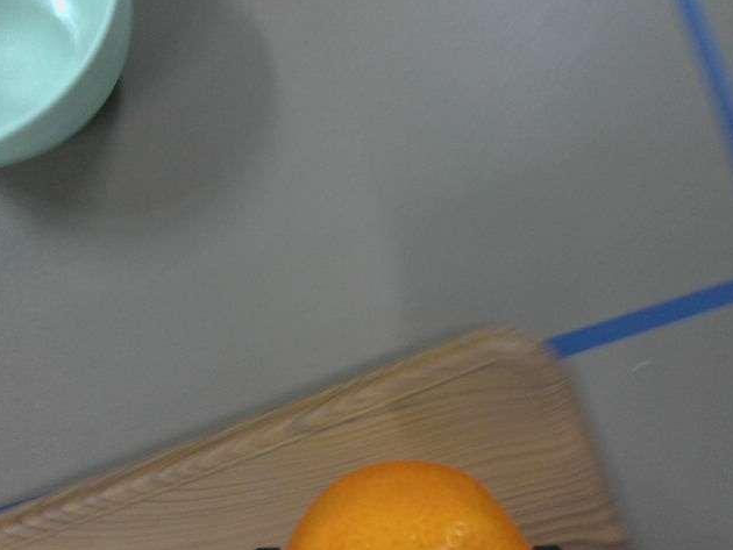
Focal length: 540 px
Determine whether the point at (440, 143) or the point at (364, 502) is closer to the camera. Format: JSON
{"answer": "point at (364, 502)"}
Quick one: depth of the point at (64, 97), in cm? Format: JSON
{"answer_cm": 19.6}
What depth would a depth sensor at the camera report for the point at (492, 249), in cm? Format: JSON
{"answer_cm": 23.9}
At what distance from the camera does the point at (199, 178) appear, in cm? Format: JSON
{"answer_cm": 24.4}
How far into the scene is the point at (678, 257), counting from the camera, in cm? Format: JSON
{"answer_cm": 23.8}
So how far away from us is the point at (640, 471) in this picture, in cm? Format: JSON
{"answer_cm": 22.3}
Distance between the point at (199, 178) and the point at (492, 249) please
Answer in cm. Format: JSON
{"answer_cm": 13.5}
